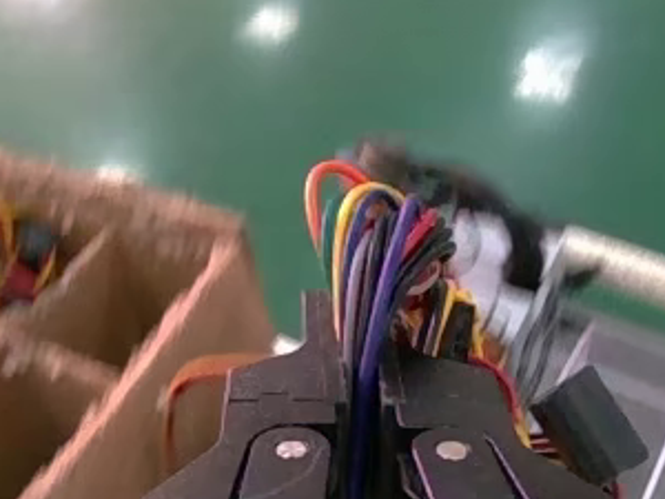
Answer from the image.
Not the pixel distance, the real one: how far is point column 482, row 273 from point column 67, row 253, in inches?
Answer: about 9.7 in
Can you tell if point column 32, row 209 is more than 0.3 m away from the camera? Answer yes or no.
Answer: yes
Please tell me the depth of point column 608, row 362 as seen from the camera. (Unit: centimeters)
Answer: about 67.1 cm
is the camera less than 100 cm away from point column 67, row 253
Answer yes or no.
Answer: yes
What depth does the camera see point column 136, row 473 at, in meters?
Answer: about 0.450 m
